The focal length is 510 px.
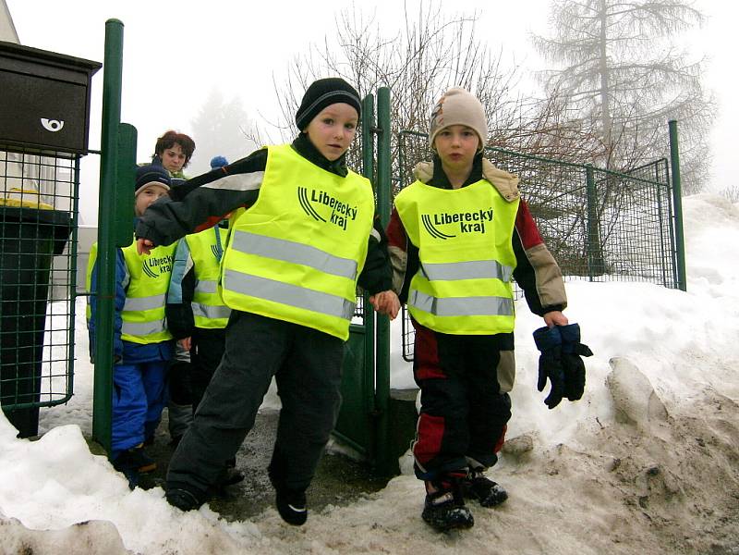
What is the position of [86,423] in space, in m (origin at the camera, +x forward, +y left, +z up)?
(3.09, 1.71, -0.88)

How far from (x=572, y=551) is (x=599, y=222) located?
4148 mm

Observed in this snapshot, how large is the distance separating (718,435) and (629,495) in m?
0.89

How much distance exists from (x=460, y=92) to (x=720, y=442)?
2.34 metres

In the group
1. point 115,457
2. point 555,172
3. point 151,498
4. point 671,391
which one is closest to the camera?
point 151,498

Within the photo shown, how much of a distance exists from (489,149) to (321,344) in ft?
8.72

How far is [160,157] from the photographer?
11.8ft

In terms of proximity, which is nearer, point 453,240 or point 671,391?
point 453,240

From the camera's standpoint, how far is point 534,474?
98.6 inches

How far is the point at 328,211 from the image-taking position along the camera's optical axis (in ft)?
6.77

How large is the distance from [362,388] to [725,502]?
1.93m

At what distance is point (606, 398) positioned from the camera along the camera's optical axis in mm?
3012

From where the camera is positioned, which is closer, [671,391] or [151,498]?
[151,498]

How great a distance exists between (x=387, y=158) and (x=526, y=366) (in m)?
1.56

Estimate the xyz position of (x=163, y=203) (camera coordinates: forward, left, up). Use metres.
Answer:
(1.88, 0.75, 0.27)

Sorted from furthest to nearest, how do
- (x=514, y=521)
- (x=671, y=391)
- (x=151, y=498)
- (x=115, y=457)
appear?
(x=671, y=391) → (x=115, y=457) → (x=514, y=521) → (x=151, y=498)

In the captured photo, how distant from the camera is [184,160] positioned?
3.76 m

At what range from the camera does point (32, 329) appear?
2.33 meters

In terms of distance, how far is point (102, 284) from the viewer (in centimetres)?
221

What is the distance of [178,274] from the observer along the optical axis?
3.01 meters

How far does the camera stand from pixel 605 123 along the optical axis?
51.8ft

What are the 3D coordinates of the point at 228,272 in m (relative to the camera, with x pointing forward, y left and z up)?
(1.90, 0.52, 0.02)
